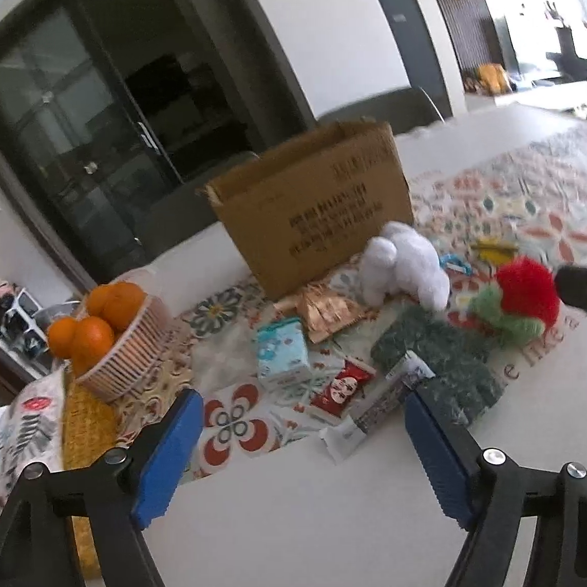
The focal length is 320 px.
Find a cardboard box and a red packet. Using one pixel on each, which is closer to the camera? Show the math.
Cardboard box: pixel (302, 207), depth ≈ 35.3 cm
Red packet: pixel (327, 404), depth ≈ 27.3 cm
Depths: 27.3 < 35.3
Answer: red packet
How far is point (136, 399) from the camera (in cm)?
40.1
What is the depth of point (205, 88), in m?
2.619
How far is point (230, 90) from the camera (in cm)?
134.8
